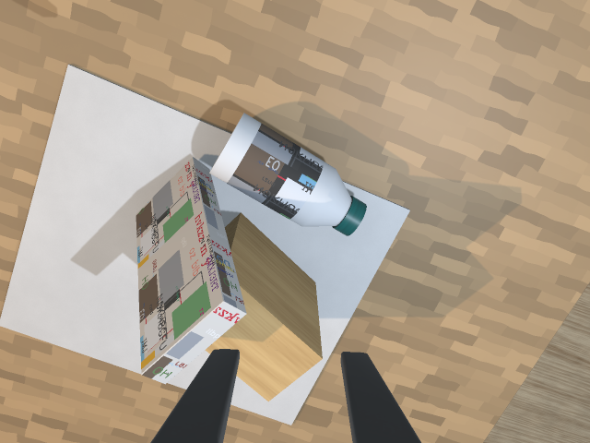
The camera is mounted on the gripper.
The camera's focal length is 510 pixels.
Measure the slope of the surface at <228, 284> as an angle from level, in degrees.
90 degrees.
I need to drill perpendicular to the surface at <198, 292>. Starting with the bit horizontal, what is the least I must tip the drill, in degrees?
21 degrees.
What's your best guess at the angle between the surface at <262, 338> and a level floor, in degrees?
0 degrees.
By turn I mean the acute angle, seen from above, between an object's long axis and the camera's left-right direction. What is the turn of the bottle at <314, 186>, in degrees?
32 degrees.
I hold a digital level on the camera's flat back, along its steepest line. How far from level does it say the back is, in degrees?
21 degrees.
